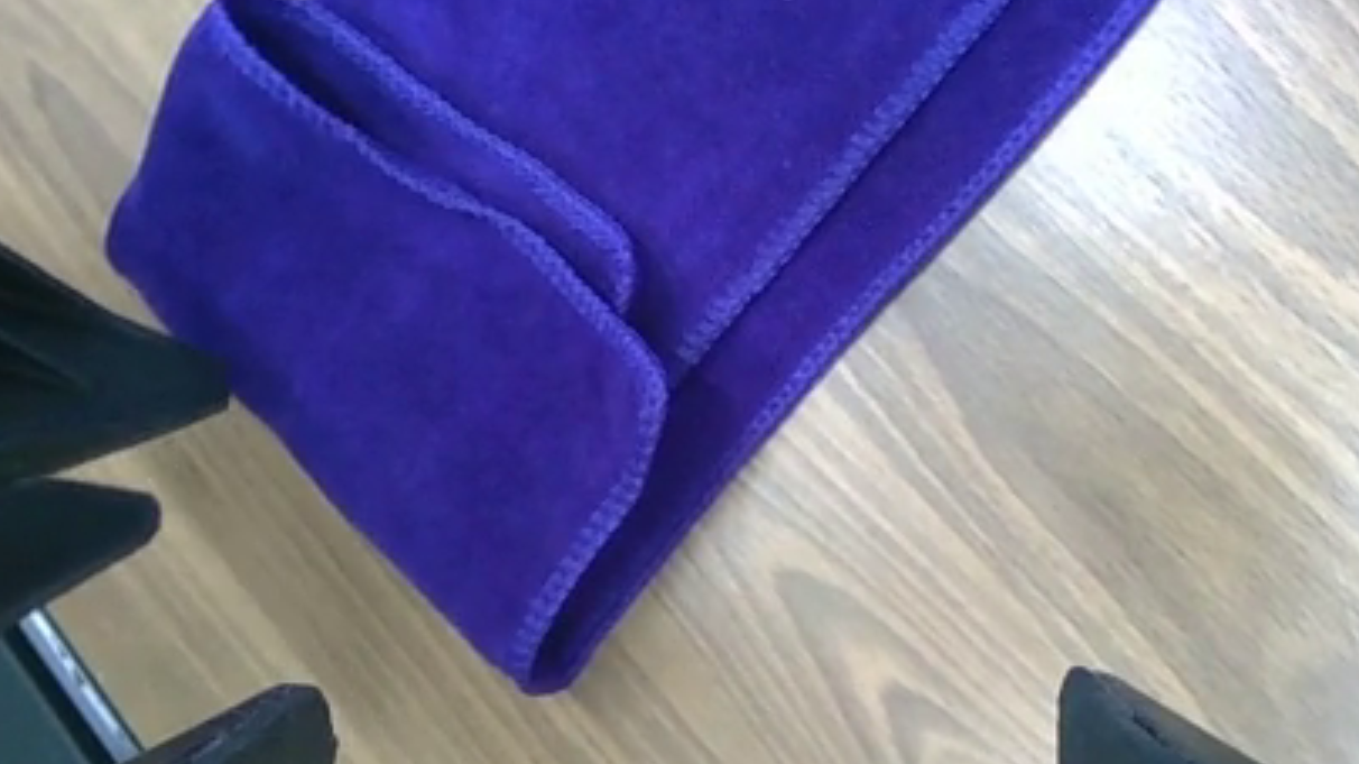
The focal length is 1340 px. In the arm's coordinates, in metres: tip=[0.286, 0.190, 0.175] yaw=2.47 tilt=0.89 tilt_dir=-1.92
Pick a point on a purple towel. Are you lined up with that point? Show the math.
Purple towel: pixel (687, 25)
Going straight down, the gripper lands at: (968, 600)
Error right in the image ≈ -0.058 m
Error up in the image ≈ 0.125 m
Image right, in the arm's axes = (cos(yaw), sin(yaw)) = (cos(2.47), sin(2.47)) = (-0.783, 0.622)
Image up, in the arm's axes = (-sin(yaw), cos(yaw)) = (-0.622, -0.783)
Move = error right * image right + error up * image up = -0.058 * (-0.783, 0.622) + 0.125 * (-0.622, -0.783) = (-0.032, -0.134) m
New position = tip + move = (0.286, 0.190) + (-0.032, -0.134) = (0.254, 0.056) m
Distance to move = sqrt((-0.032)^2 + (-0.134)^2) = 0.138 m
Lined up (within 0.02 m)? 0.138 >= 0.02, so no
